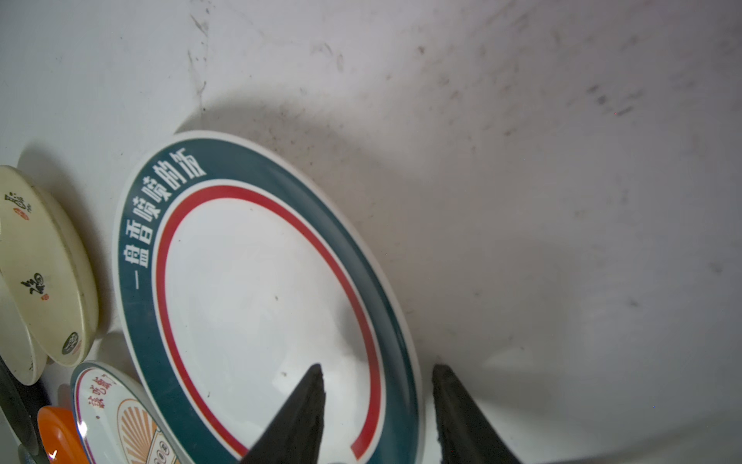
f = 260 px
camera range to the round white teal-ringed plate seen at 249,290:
12.2 cm
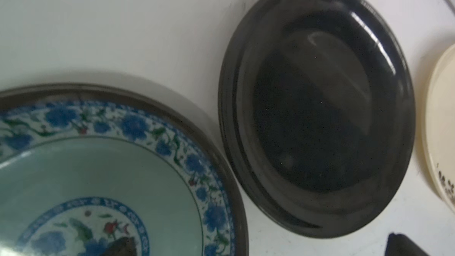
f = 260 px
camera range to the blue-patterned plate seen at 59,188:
11.2 cm
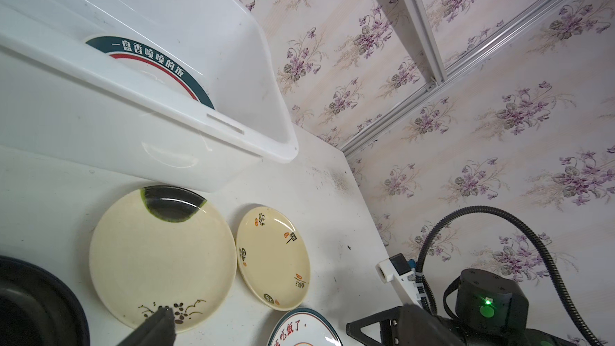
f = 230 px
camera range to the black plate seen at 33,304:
16.7 cm
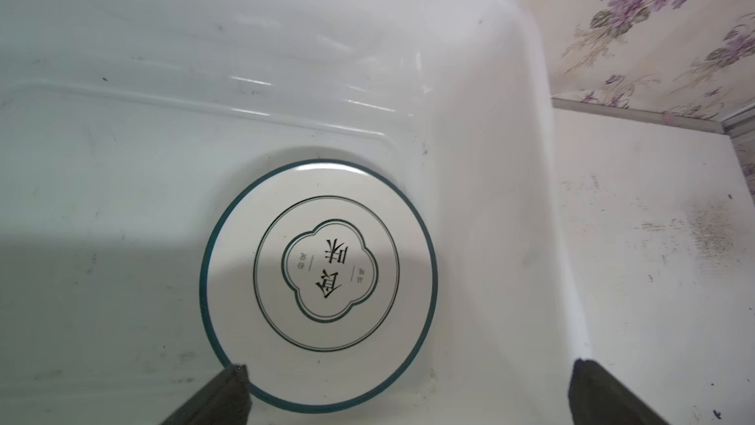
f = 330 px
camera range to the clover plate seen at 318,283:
27.0 cm
